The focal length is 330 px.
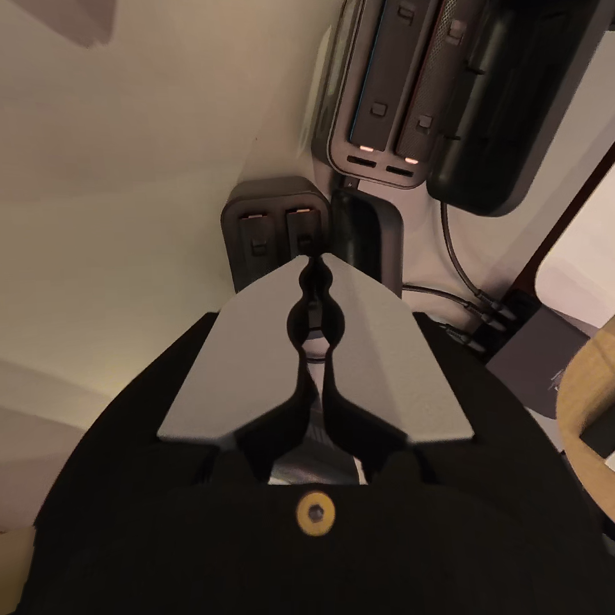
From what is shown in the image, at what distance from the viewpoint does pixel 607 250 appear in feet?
0.72

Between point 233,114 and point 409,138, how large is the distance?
0.297 feet

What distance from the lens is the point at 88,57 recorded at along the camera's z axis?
0.466 ft

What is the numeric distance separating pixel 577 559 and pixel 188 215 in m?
0.19

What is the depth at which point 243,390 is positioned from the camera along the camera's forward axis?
0.246ft

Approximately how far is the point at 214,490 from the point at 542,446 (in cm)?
5.9

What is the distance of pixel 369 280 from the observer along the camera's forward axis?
10.9cm

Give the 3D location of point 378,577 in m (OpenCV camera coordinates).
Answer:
(0.009, 0.035, 0.046)

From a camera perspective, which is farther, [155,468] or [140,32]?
[140,32]

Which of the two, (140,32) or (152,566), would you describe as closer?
(152,566)

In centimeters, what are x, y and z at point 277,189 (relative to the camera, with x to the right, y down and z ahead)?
(-1.3, -5.3, 14.4)

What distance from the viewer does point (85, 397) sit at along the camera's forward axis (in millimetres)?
234

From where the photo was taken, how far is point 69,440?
0.25 meters

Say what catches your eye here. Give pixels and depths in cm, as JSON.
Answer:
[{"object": "wooden stand", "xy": [588, 396], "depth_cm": 14.4}]

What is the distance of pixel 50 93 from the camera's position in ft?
0.48

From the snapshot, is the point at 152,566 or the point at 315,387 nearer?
the point at 152,566

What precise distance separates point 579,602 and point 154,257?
203mm

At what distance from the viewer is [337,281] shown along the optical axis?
10.9 cm
